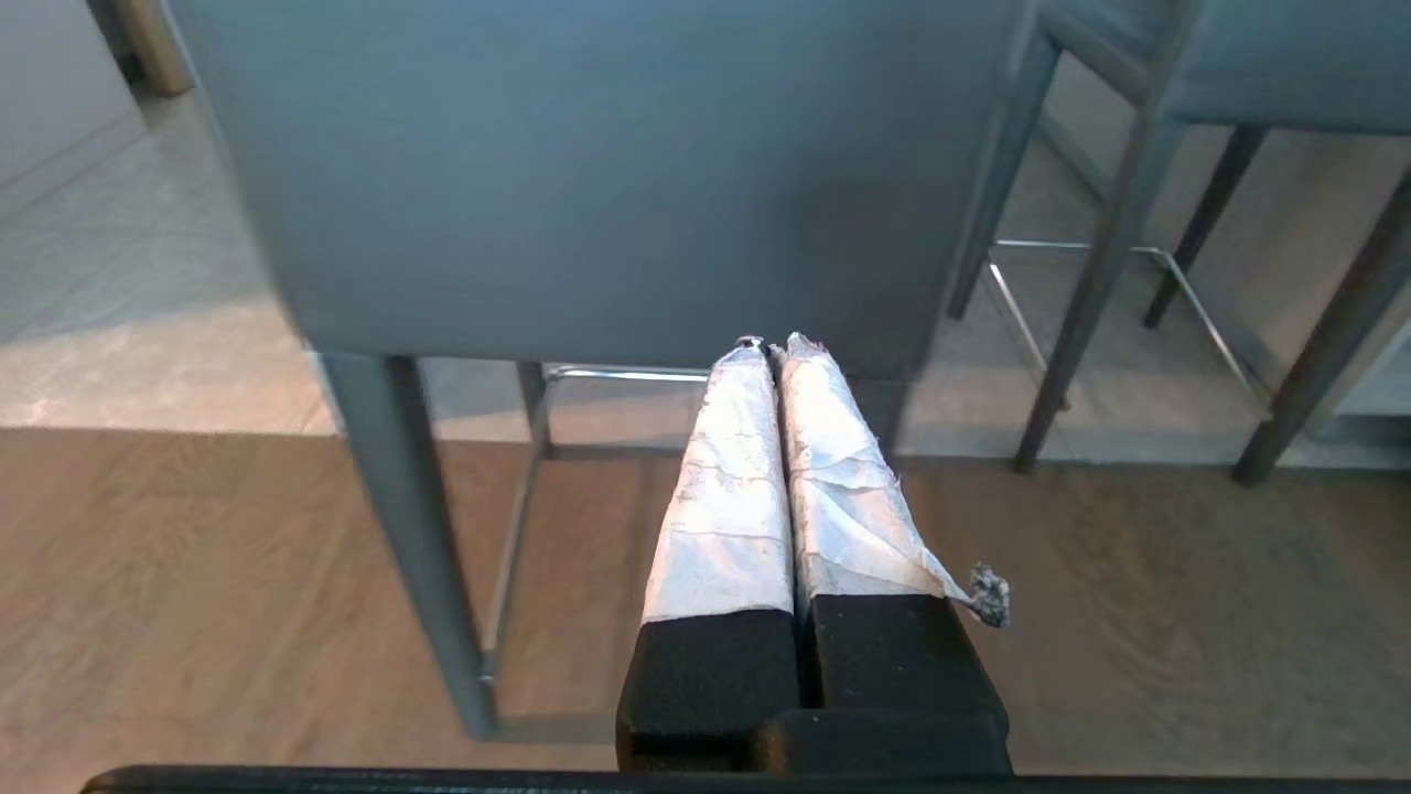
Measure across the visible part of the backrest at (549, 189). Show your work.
Actual size ≈ 35.3 cm
Opposite edges: (243, 189), (975, 189)
Size in the image = 975 − 243 = 732 px
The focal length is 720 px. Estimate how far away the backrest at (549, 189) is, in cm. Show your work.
Distance = focal length × actual size / size in the image = 720 × 35.3 / 732 = 34.7 cm
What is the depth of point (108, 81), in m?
1.794
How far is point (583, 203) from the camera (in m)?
0.348
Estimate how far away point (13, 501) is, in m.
0.978
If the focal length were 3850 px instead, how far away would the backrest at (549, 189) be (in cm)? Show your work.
Distance = focal length × actual size / size in the image = 3850 × 35.3 / 732 = 185.7 cm
